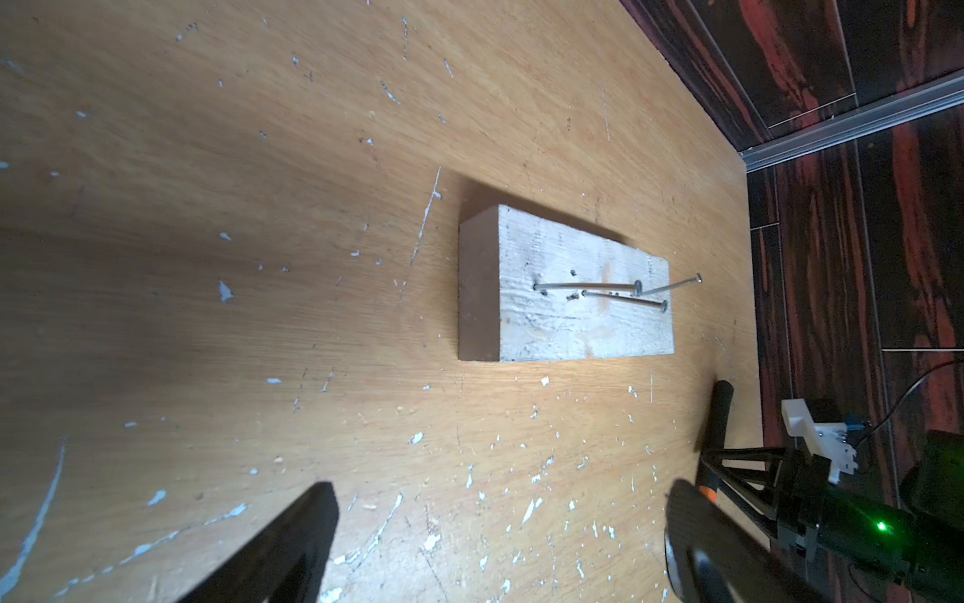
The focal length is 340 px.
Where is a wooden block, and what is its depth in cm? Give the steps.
Position in the image: (517, 249)
Edge pixels: (566, 225), (566, 359)
Span in the image = 359 - 225 = 134 px
True span ≈ 7.8 cm
Depth = focal length * true span / span in the image = 340 * 7.8 / 134 = 19.8 cm
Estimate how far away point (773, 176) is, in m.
0.648
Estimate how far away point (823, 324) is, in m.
0.571
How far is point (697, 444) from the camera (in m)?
0.404
